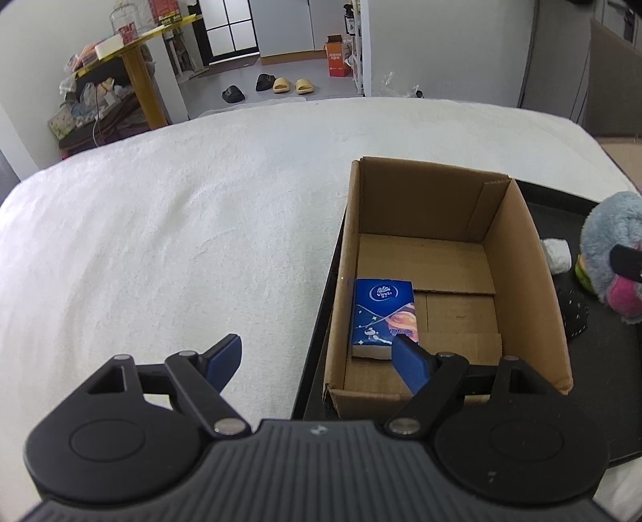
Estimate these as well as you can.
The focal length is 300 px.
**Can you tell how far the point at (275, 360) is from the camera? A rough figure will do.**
26 centimetres

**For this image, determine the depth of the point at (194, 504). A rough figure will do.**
3 centimetres

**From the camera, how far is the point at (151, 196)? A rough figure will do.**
44 centimetres

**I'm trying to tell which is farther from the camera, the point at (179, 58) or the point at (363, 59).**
The point at (179, 58)

